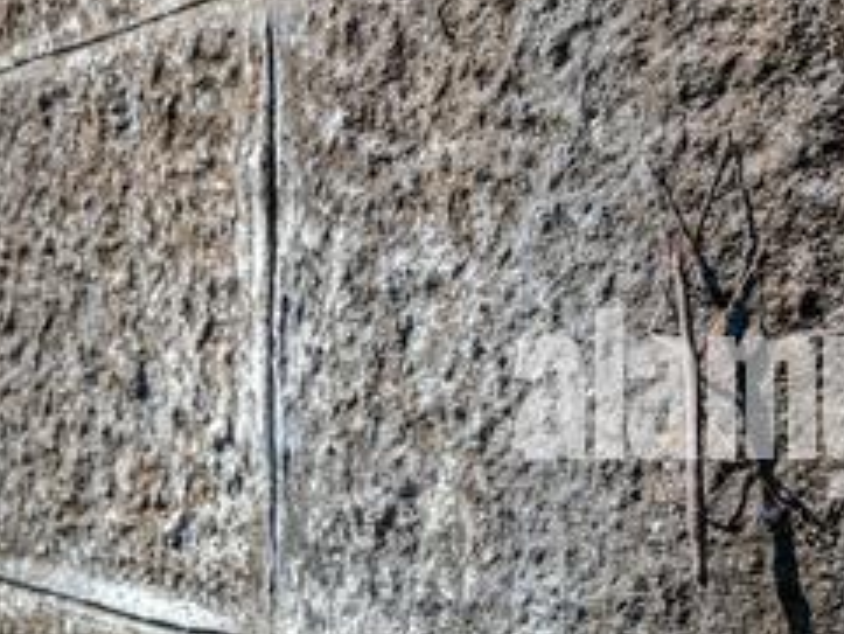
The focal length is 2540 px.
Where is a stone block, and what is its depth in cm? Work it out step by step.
Position in the image: (117, 324)
Edge pixels: (117, 50), (117, 604)
Apparent size = 604 − 50 = 554 px
Real size ≈ 20.0 cm
Depth = focal length × real size ÷ apparent size = 2540 × 20.0 ÷ 554 = 91.7 cm
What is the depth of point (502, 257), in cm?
77.6
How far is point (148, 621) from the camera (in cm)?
91.0
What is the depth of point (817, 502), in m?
0.709
